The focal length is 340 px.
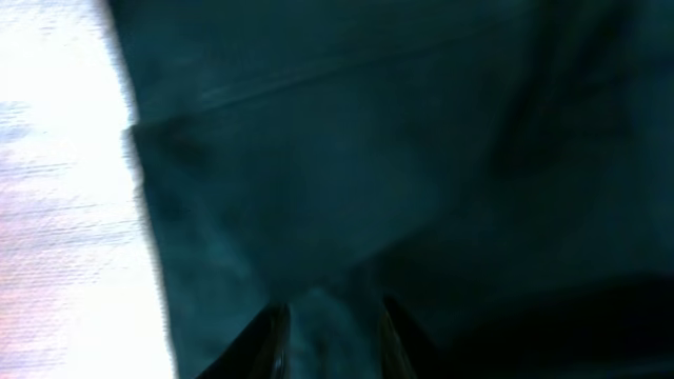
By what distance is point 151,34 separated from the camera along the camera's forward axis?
11.6 centimetres

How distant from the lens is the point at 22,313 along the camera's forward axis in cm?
13.3

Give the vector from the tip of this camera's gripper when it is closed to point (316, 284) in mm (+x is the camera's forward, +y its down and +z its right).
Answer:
(48, 6, -8)

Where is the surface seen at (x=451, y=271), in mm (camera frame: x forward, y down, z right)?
(148, 35, 49)

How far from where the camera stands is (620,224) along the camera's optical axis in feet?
0.488

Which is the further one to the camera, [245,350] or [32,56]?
[32,56]

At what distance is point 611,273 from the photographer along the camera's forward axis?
0.153 metres

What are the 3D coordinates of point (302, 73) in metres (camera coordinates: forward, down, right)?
(0.125, -0.043, -0.013)

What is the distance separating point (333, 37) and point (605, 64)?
108 millimetres

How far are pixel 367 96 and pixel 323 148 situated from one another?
26 millimetres

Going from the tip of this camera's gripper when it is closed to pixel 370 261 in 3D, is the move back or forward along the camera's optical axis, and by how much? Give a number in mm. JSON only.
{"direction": "forward", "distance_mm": 49}

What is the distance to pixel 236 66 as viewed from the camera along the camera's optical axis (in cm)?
12.1

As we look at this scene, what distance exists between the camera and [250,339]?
2.66 inches

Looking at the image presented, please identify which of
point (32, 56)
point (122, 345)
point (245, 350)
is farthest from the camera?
point (122, 345)

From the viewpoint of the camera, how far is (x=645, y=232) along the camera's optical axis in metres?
0.150

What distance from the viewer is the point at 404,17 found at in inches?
4.87

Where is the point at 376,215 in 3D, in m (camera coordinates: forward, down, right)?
(0.140, 0.010, 0.016)

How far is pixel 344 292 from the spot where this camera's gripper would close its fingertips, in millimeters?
52

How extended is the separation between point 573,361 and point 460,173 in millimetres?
111

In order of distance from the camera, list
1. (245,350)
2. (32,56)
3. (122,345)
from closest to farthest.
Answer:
1. (245,350)
2. (32,56)
3. (122,345)

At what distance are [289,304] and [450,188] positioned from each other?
83mm

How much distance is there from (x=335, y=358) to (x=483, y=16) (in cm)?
15.3

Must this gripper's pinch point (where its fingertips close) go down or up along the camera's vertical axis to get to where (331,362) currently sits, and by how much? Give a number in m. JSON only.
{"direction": "down", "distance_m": 0.043}

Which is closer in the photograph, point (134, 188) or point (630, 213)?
point (134, 188)

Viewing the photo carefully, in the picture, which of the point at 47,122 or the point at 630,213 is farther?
the point at 630,213

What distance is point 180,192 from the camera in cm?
12.9

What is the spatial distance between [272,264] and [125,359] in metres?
0.075
